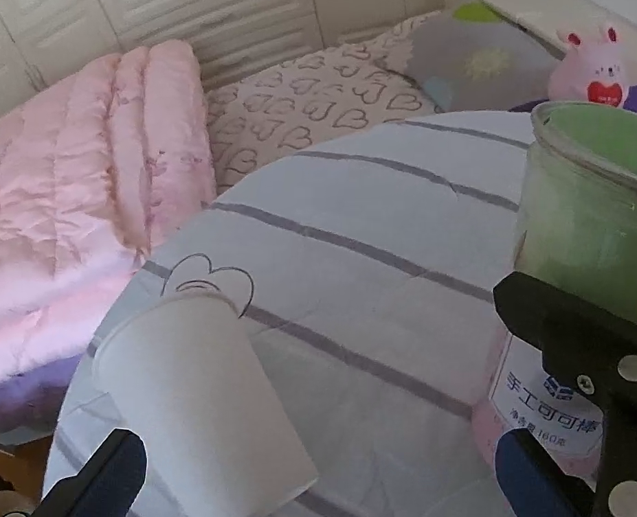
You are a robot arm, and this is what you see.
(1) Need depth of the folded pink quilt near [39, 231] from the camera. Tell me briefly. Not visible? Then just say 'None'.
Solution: Its depth is about 62.8 centimetres.
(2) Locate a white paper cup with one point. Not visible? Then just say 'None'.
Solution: [197, 402]
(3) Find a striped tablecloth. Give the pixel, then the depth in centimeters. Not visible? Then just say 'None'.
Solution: [362, 285], 22.3 centimetres
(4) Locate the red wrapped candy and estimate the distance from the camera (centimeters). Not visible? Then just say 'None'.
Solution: None
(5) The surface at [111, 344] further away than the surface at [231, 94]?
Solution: No
